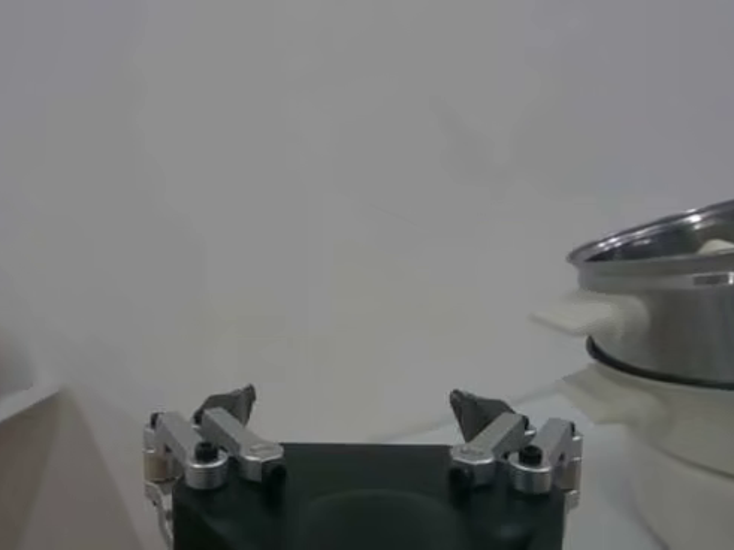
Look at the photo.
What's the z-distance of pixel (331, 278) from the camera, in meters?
0.669m

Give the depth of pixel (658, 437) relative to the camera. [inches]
12.6in

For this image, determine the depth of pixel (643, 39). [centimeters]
67.1cm

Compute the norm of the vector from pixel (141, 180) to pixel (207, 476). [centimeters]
59.3cm

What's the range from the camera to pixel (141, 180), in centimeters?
64.0cm

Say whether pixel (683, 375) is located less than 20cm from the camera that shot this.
no

